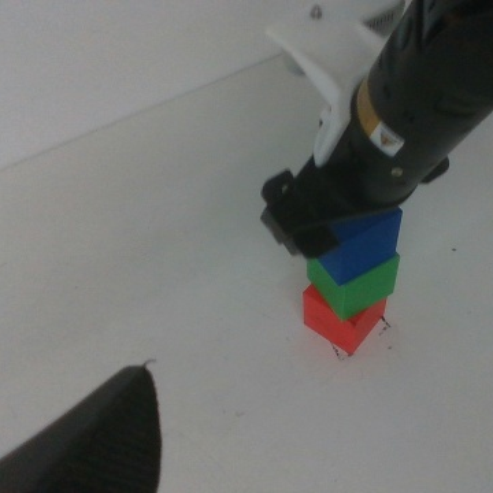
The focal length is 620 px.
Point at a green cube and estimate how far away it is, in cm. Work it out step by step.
Position in the image: (352, 296)
Edges: (317, 290), (393, 286)
Span in the image = √((393 − 317)² + (290 − 286)²) = 76 px
Actual span ≈ 5.9 cm
Distance from the camera = focal length × actual span / span in the image = 620 × 5.9 / 76 = 48.1 cm
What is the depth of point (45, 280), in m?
0.563
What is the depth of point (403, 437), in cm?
47.8
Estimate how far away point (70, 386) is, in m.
0.500
